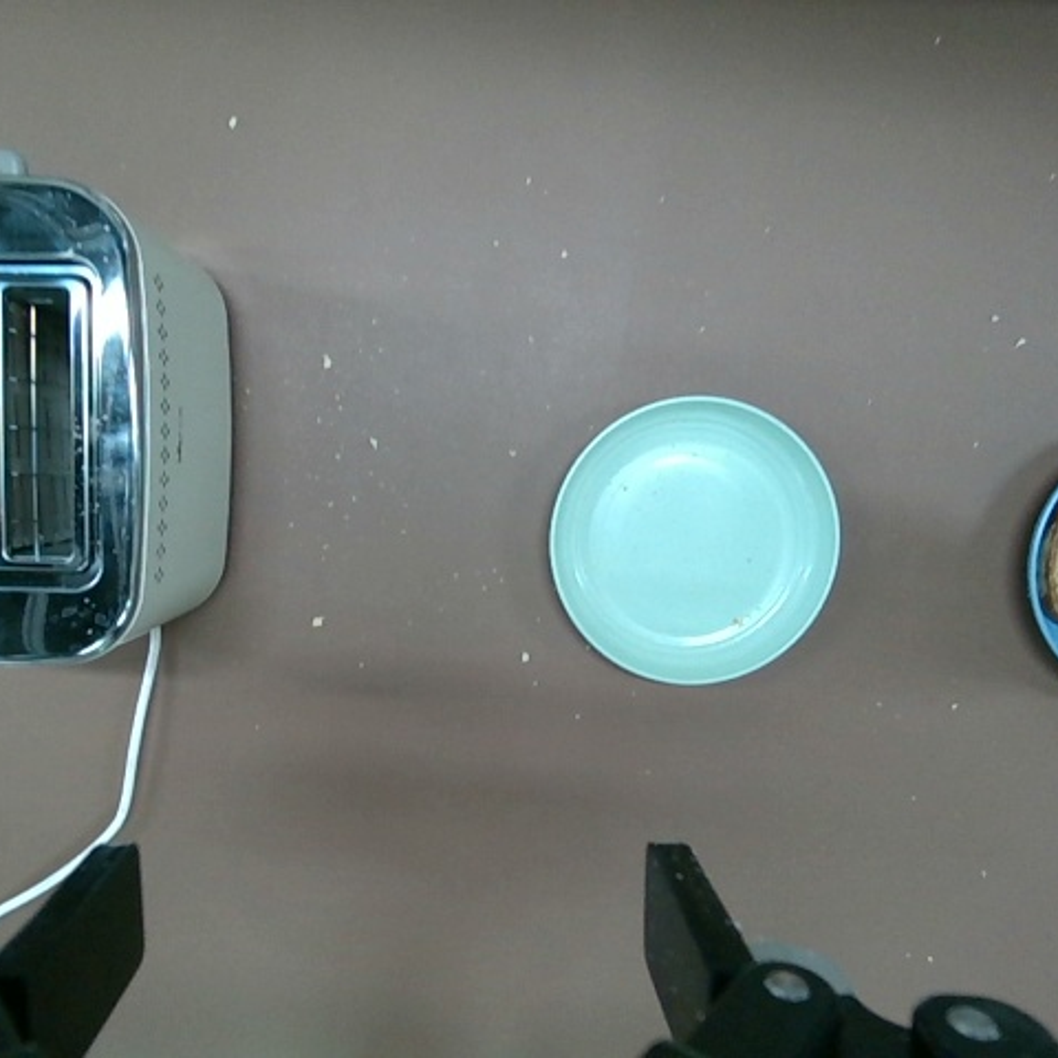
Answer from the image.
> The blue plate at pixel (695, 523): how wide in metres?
about 0.20 m
